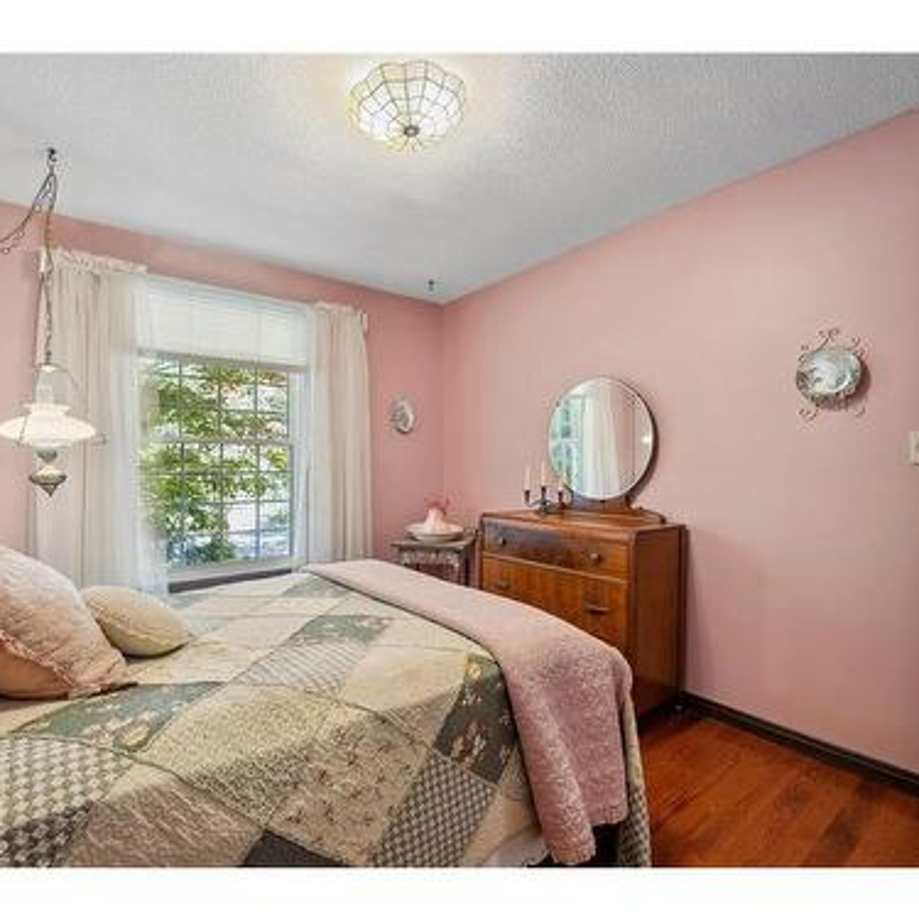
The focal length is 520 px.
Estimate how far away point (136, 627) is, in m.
1.38
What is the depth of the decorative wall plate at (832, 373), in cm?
202.7
